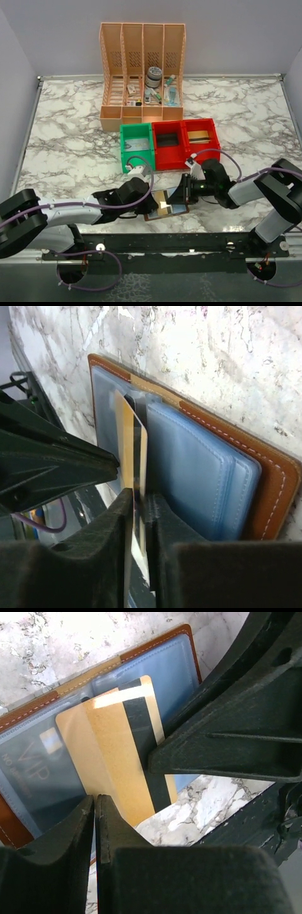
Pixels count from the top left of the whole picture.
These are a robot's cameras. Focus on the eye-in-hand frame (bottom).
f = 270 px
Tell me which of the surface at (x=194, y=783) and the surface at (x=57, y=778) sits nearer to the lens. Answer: The surface at (x=57, y=778)
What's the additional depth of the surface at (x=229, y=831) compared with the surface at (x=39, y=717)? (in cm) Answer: 16.1 centimeters
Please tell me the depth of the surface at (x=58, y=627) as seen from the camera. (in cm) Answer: 12.4 centimeters
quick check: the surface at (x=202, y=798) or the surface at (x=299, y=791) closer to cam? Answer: The surface at (x=202, y=798)
